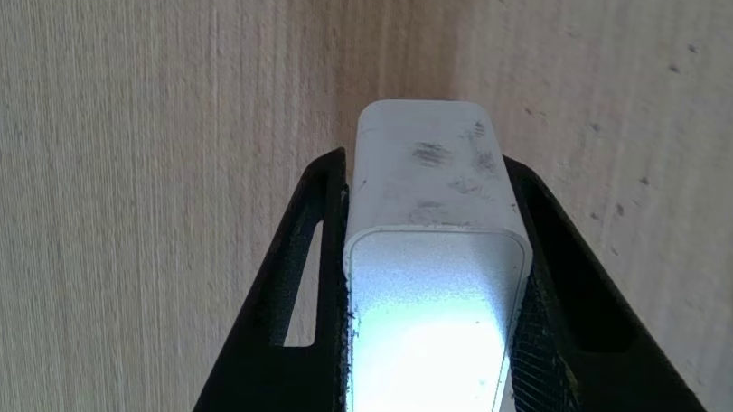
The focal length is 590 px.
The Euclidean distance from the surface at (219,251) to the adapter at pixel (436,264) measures 0.10 metres.
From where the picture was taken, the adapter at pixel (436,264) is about 0.10 metres away.
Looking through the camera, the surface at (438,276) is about 0.10 metres away.
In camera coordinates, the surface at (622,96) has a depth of 0.16 metres.
